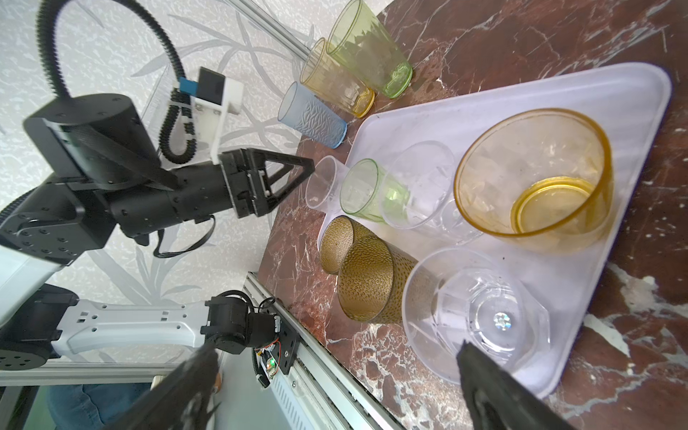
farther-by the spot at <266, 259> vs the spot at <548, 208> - 510 millimetres.
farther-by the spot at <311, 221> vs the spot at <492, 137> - 382 millimetres.
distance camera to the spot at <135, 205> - 240 millimetres.
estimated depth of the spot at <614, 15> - 221 millimetres.
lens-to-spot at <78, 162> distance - 204 millimetres.
